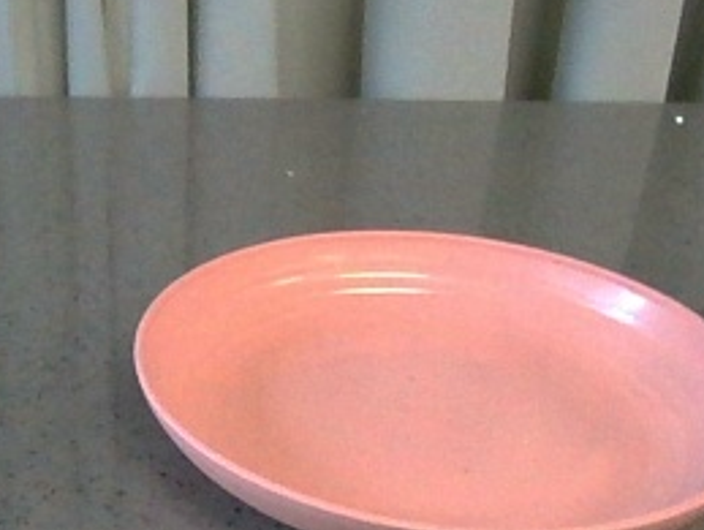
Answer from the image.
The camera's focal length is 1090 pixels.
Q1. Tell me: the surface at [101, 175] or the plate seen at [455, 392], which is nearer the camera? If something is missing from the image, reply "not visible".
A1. plate seen at [455, 392]

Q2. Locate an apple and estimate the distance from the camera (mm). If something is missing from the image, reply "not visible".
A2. not visible

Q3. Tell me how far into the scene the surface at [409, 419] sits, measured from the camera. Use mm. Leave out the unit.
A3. 354

